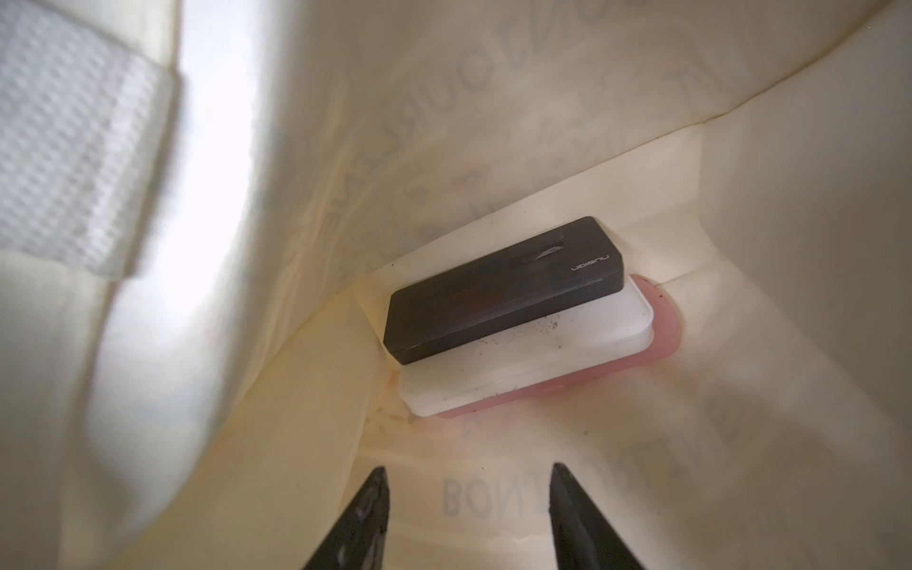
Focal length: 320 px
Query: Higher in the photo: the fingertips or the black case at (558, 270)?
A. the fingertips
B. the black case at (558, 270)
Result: B. the black case at (558, 270)
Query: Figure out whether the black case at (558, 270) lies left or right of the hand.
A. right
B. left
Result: A. right
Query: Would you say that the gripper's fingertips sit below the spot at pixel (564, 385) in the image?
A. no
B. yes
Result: B. yes
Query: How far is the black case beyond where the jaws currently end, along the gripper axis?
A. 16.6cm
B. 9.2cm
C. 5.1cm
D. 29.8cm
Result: A. 16.6cm
